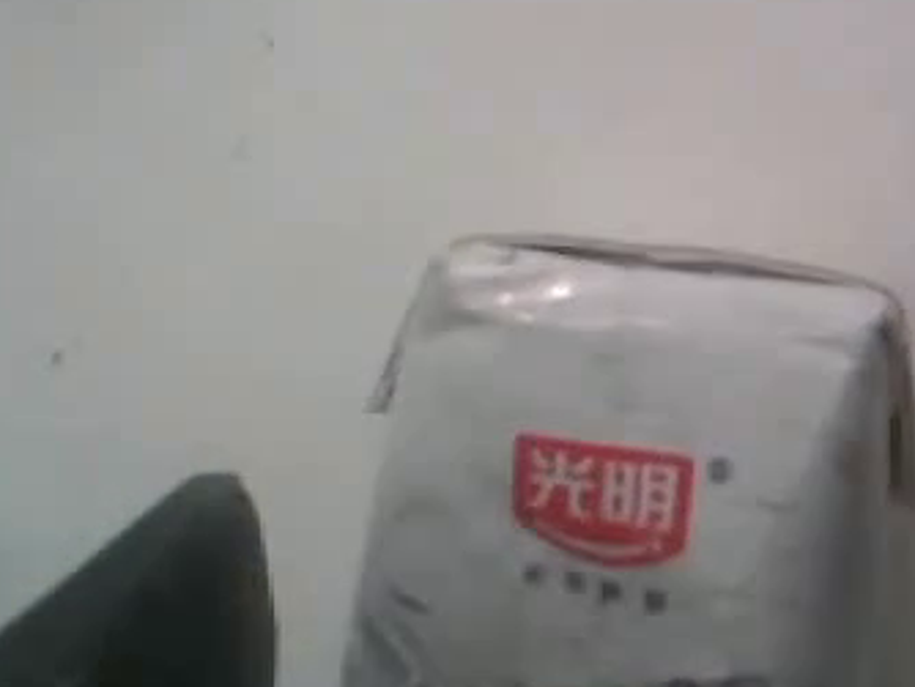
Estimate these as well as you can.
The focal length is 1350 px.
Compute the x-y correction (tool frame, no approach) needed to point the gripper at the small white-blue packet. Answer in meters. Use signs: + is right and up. (0.000, 0.003)
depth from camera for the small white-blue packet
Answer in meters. 0.118
